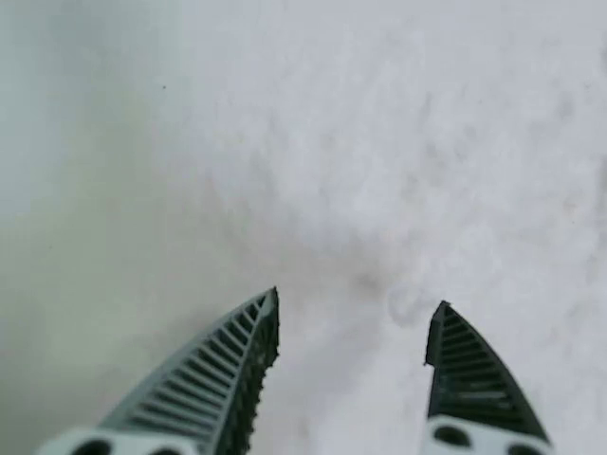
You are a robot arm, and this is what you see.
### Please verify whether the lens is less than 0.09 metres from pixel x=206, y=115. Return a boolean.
False

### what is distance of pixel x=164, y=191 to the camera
~149 millimetres

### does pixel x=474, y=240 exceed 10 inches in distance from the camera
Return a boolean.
False

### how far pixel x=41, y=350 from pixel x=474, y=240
~154 millimetres

